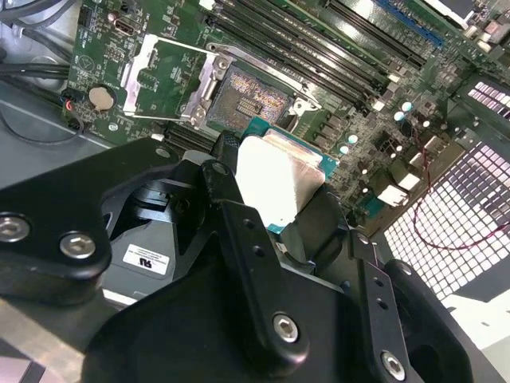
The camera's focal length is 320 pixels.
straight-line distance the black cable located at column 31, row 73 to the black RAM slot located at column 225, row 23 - 17.1 cm
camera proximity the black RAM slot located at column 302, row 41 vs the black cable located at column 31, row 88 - the black RAM slot
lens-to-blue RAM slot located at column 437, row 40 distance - 22.5 cm
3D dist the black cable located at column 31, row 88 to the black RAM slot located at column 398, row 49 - 30.8 cm
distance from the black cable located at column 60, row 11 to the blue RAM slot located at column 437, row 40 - 28.1 cm
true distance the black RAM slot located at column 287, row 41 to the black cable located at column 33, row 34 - 20.3 cm
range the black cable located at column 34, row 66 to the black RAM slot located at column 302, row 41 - 22.0 cm
